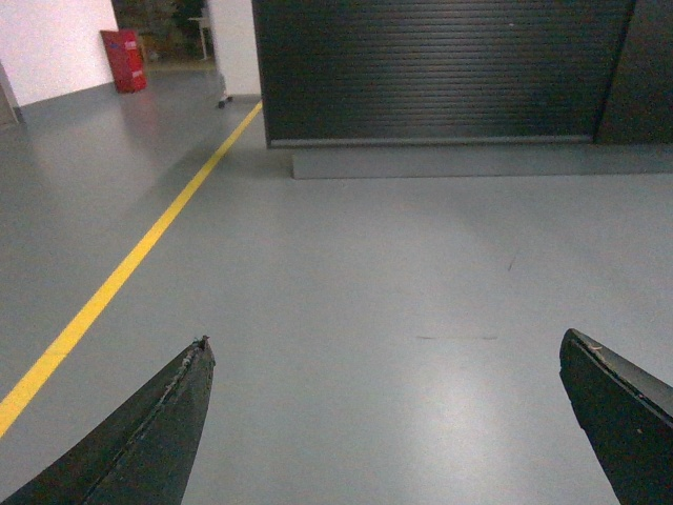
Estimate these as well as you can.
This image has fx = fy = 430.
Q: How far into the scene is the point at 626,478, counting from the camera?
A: 79 millimeters.
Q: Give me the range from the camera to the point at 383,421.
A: 773 millimeters.
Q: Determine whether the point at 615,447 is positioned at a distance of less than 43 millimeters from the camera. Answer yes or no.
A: No.
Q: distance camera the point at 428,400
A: 805 millimeters.
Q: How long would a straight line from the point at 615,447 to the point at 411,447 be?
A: 712 millimeters.
